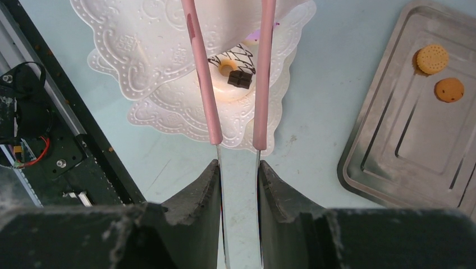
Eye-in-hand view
[request] Suppose the orange round biscuit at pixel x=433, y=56 is slid to the right in the camera's view while the gripper stays still. Relative to the gripper, is the orange round biscuit moving away from it or toward it?
[reply] away from it
[request] Which way should the orange round biscuit be pushed to move it toward the nearest side edge of the photo, left or right?
[reply] right
